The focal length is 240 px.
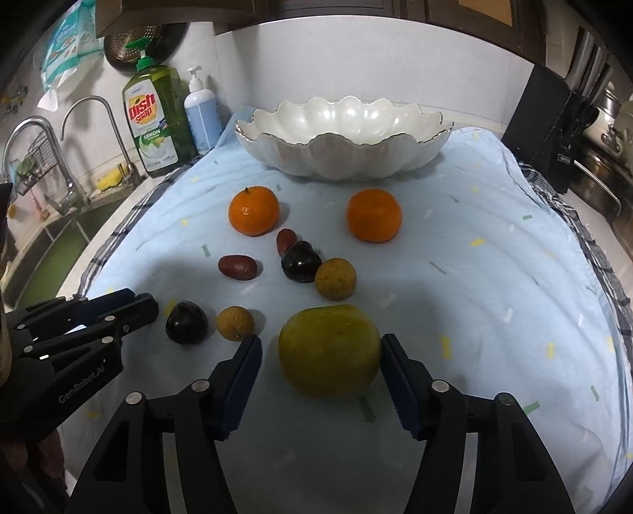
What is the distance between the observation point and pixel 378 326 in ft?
0.46

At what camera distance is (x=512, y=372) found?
0.339 feet

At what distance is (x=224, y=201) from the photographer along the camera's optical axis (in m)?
0.25

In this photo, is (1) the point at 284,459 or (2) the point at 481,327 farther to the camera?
(2) the point at 481,327

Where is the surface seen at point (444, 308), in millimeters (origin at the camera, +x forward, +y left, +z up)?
(142, -80, -24)

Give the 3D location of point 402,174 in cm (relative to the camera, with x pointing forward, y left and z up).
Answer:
(26.5, -9.9, 11.8)

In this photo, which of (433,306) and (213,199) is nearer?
(433,306)

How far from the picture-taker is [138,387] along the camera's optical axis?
11.3 cm

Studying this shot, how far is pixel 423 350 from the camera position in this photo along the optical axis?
0.412 ft

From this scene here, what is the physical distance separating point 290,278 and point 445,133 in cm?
21.0

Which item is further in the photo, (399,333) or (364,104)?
(364,104)

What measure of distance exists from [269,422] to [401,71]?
52.5cm

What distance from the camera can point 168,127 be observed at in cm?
30.8

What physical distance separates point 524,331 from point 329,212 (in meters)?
0.19

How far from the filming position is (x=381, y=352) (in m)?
0.10

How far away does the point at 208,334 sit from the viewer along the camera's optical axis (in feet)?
0.47

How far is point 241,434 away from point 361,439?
6.1cm
